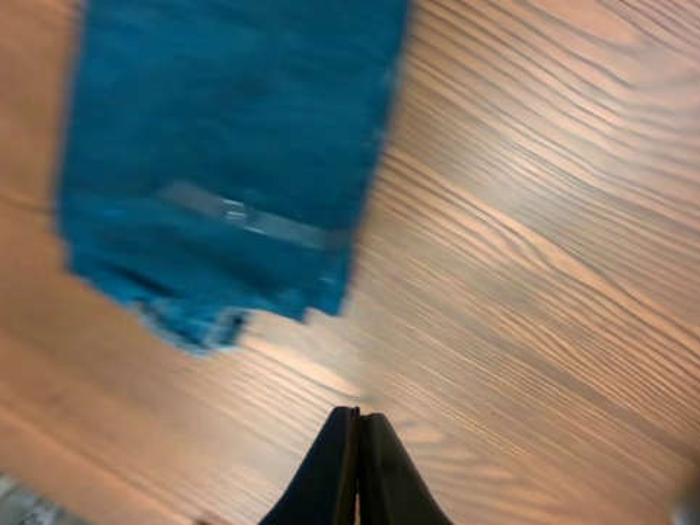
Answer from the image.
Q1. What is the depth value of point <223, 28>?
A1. Approx. 251 millimeters

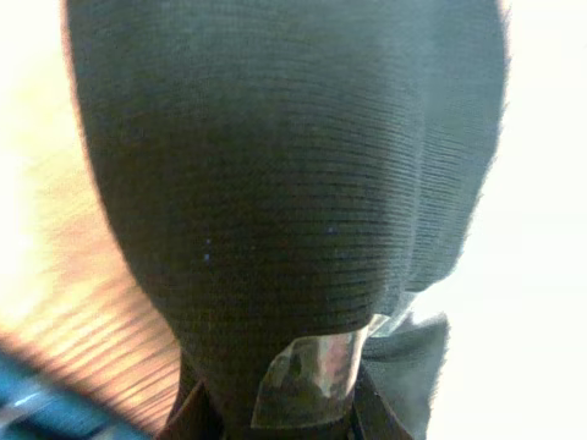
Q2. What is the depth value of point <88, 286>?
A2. Approx. 210 millimeters

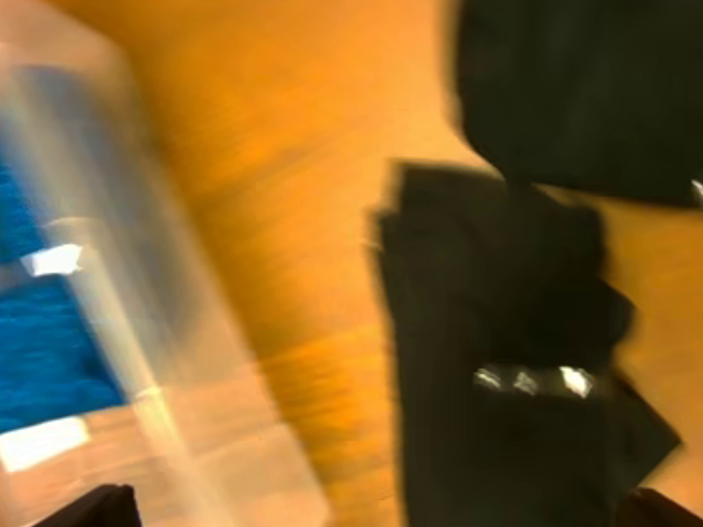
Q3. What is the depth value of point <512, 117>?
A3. Approx. 341 millimeters

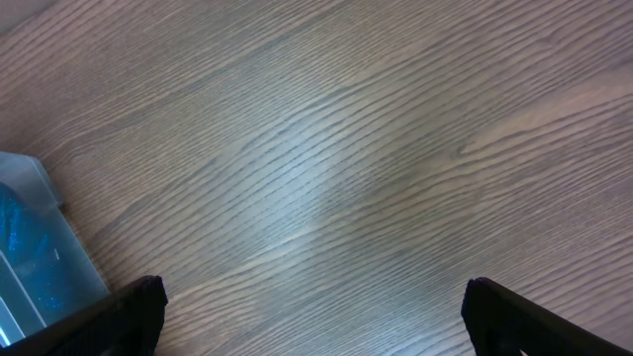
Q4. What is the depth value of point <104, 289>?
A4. Approx. 371 millimeters

